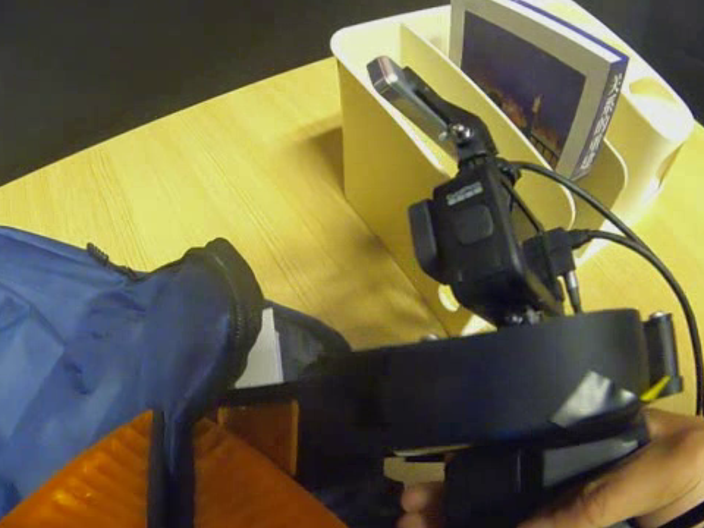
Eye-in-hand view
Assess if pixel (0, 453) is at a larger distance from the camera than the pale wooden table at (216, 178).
No.
